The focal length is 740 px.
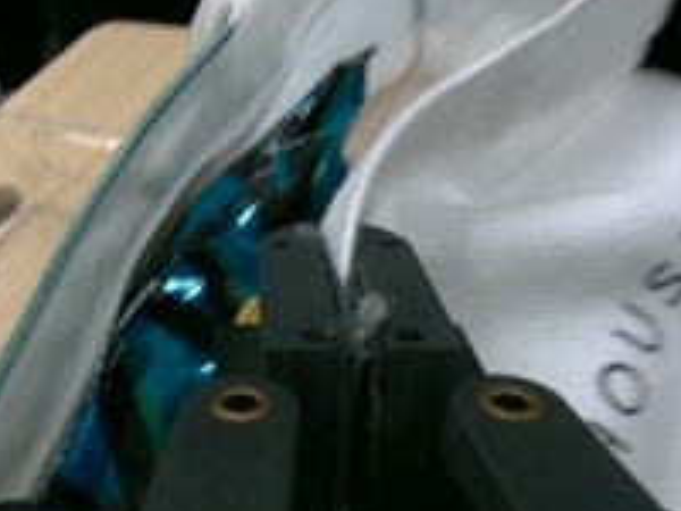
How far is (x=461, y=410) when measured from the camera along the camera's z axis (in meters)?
0.072

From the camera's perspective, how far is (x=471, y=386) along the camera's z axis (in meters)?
0.076

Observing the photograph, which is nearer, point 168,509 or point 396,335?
point 168,509

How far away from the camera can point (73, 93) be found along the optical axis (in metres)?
0.577

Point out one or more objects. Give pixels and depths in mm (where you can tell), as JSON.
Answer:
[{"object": "shiny blue packet", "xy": [229, 246]}, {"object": "bag", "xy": [600, 216], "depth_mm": 170}]

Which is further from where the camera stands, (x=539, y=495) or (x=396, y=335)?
(x=396, y=335)

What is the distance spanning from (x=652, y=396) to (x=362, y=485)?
3.40 inches

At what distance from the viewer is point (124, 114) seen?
0.549 metres

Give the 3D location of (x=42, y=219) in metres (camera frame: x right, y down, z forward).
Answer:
(-0.194, -0.023, 0.466)

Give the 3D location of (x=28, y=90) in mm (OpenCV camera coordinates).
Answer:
(-258, -136, 586)

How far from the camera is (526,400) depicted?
0.074 meters

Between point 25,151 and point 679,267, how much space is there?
0.473 metres

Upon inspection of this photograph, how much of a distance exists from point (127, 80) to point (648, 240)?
0.501m

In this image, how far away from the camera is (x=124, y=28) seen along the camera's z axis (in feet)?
2.136

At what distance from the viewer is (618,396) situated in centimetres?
15.1

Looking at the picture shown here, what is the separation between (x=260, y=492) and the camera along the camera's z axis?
0.060 m

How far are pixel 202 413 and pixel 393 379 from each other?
21 mm
